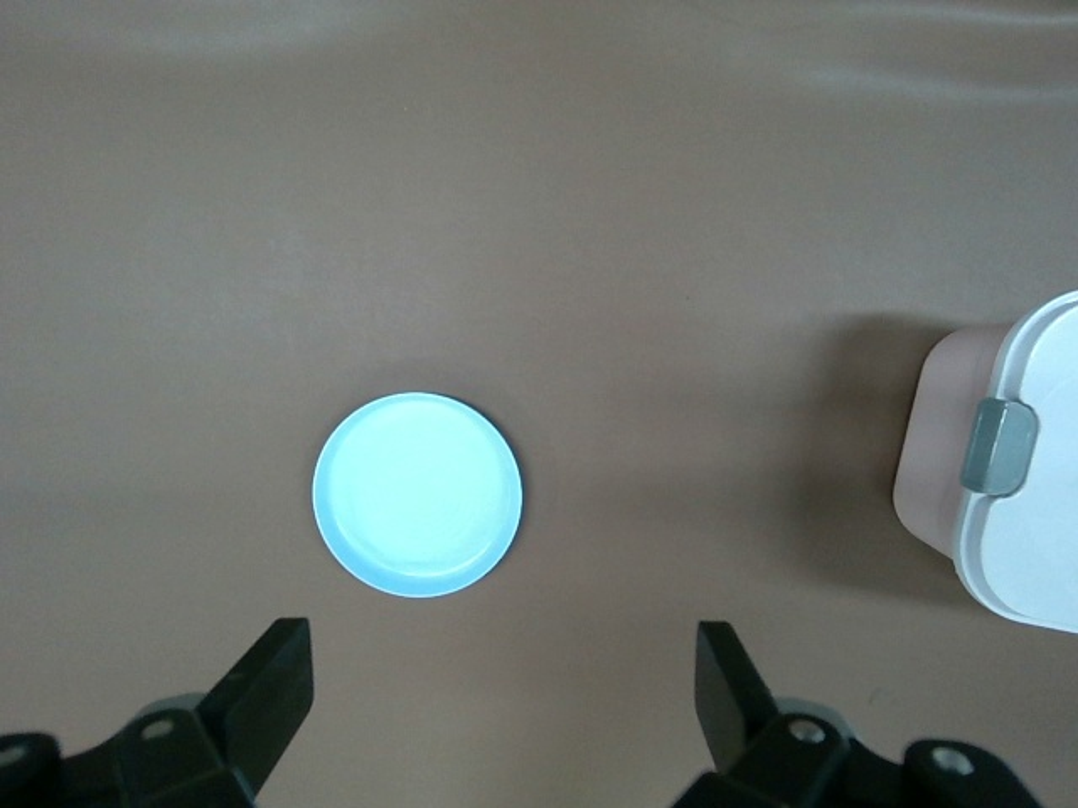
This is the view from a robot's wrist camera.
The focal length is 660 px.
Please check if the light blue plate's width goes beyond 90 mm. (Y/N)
Y
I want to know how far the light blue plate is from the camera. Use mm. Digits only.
595
